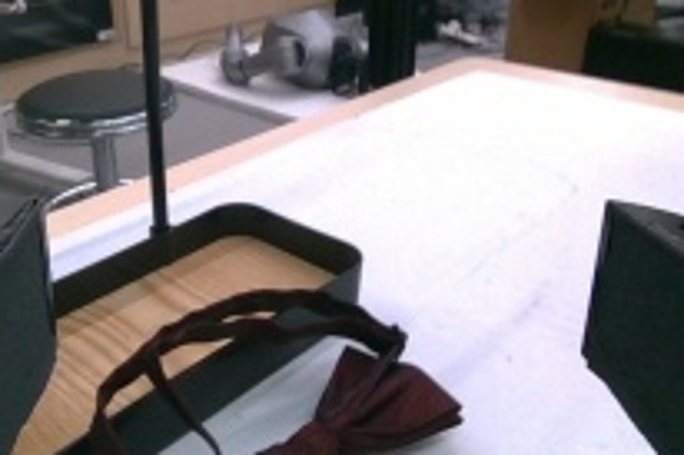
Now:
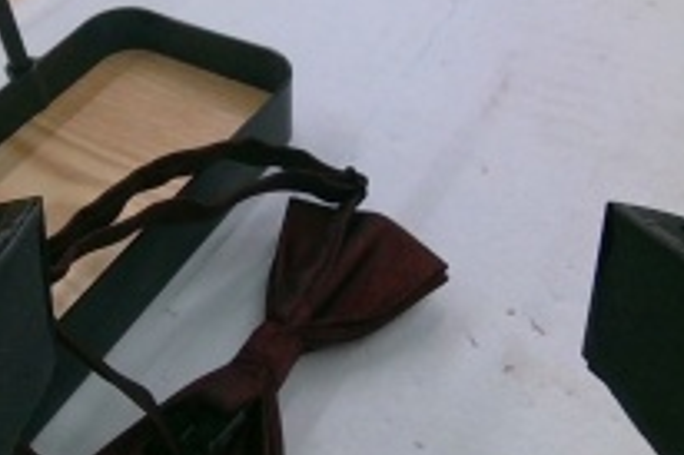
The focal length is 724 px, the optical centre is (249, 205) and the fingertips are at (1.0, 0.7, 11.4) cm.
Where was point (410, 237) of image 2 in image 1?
[435, 384]
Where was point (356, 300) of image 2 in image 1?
[386, 421]
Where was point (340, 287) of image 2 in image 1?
[374, 410]
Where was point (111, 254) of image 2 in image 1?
[209, 348]
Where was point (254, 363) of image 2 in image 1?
[297, 446]
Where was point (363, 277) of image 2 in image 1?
[394, 407]
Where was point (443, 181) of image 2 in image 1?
[473, 361]
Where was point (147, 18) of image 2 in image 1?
[260, 213]
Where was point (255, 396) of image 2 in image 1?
out of view
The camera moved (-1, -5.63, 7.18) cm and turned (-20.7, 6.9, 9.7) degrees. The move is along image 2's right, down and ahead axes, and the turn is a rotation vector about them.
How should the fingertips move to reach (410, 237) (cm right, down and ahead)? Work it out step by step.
Match in image 1: (435, 384)
Lens distortion: small
Corrected for the turn = (435, 384) rotated by (20.7, -6.9, -9.7) degrees = (346, 93)
Parallax in y = 93 - 237 = -144 px
Pixels from centre = 93 - 205 = -112 px
Depth = (focal length * move down - pixels from centre * move ahead) / parallax = (724 * (-5.63) - (-112) * 7.18) / (-144) = (-4076.12 - (-804.16)) / (-144) = -3271.96 / (-144) = 22.7 cm
Right of the camera = (x - centre x) * depth / focal length = (410 - 249) * 22.7 / 724 = 5.0 cm
Down from the camera = (y - centre y) * depth / focal length = (237 - 205) * 22.7 / 724 = 1.0 cm
From the fingertips = (right, down, depth) - fingertips = (5.0, 1.0, 22.7) - (1.0, 0.7, 11.4) = (4.0, 0.3, 11.3) cm
Is that point where the fingertips would close? no
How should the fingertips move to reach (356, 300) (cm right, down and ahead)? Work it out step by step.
Match in image 1: (386, 421)
Lens distortion: small
Corrected for the turn = (386, 421) rotated by (20.7, -6.9, -9.7) degrees = (305, 135)
Parallax in y = 135 - 300 = -165 px
Pixels from centre = 135 - 205 = -70 px
Depth = (focal length * move down - pixels from centre * move ahead) / parallax = (724 * (-5.63) - (-70) * 7.18) / (-165) = (-4076.12 - (-502.6)) / (-165) = -3573.52 / (-165) = 21.7 cm
Right of the camera = (x - centre x) * depth / focal length = (356 - 249) * 21.7 / 724 = 3.2 cm
Down from the camera = (y - centre y) * depth / focal length = (300 - 205) * 21.7 / 724 = 2.8 cm
From the fingertips = (right, down, depth) - fingertips = (3.2, 2.8, 21.7) - (1.0, 0.7, 11.4) = (2.2, 2.1, 10.3) cm
Is that point where the fingertips would close? no
